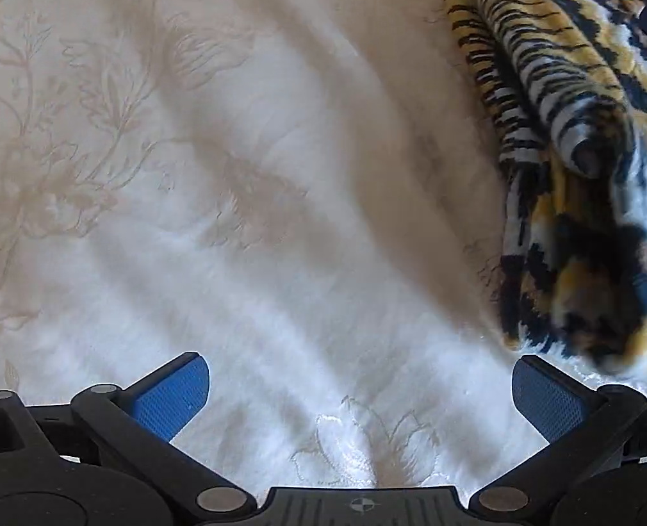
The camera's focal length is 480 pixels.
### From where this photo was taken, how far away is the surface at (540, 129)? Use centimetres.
20.5 cm

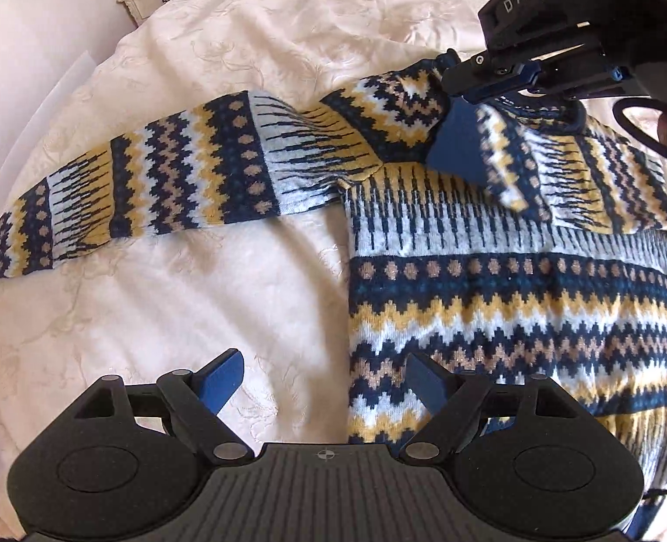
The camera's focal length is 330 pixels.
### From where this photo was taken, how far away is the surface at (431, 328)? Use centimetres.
20.4 cm

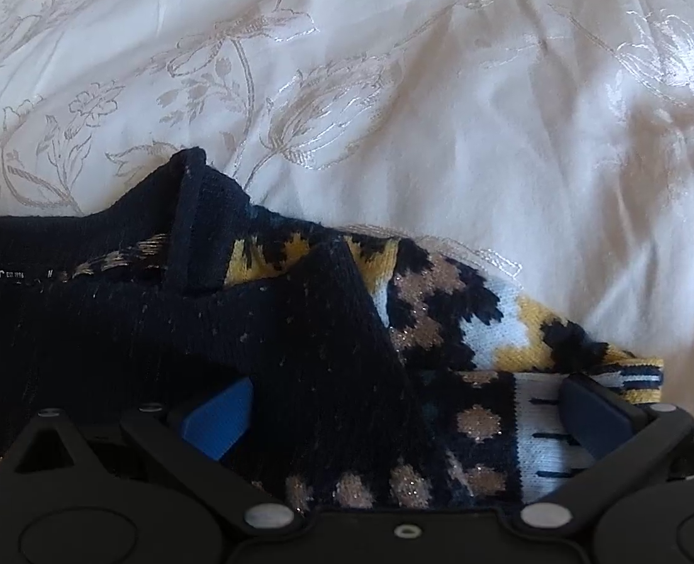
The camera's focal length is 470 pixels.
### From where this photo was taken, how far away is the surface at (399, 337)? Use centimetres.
13.0 cm

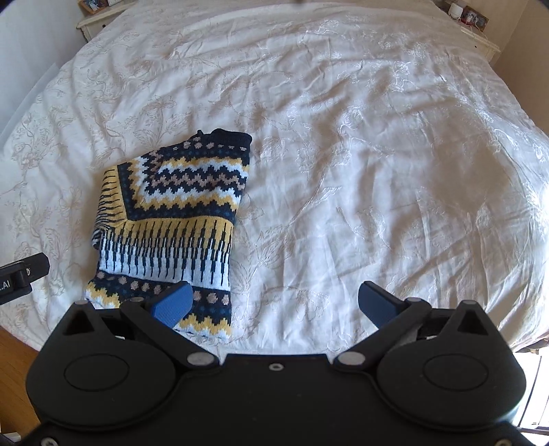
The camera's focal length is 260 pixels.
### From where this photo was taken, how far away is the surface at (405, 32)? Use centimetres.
62.6 cm

